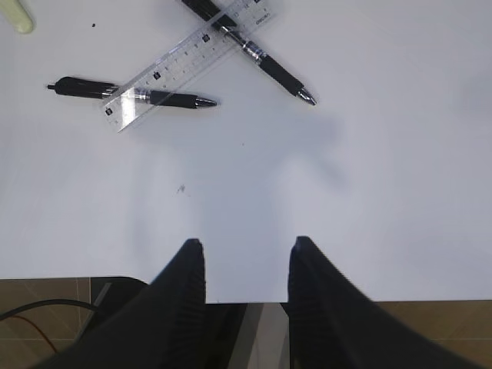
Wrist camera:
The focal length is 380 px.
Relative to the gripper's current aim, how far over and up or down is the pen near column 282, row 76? You'd go 3.4cm to the right and 1.8cm up.
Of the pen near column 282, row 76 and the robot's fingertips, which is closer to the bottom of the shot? The robot's fingertips are nearer the bottom of the shot than the pen near column 282, row 76.
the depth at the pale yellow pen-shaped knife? Close to 32.7cm.
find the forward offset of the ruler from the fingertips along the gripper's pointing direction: 21.5cm ahead.
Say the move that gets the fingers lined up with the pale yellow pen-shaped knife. 19.0cm to the left and 5.9cm up, roughly.
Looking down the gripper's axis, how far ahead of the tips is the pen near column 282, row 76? 19.8cm in the pointing direction.
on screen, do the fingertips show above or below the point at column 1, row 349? In the camera image, the fingertips are above the point at column 1, row 349.
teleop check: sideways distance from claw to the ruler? Should be 3.6cm to the left.
